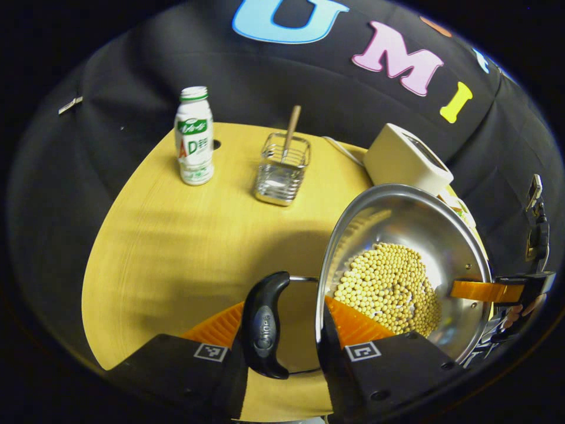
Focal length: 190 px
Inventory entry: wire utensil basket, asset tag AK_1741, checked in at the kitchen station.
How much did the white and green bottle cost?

Can't tell from the photo.

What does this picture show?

A gripper holds a metal pan of small round yellowish pieces over a wooden table with a bottle, a wire basket and a white appliance-like object, against a dark cloth with colorful letters.

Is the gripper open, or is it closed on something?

The gripper is closed on the side handle of a metal pan.

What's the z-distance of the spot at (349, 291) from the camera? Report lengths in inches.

6.4 inches

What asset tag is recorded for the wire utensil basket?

AK_1741

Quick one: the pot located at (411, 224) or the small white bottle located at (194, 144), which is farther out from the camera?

the small white bottle

